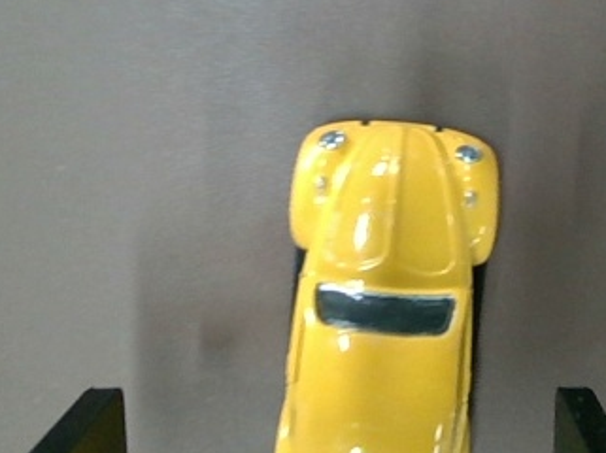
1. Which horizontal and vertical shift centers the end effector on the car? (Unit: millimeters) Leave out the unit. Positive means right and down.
(9, -22)
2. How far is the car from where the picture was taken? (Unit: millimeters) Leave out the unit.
151
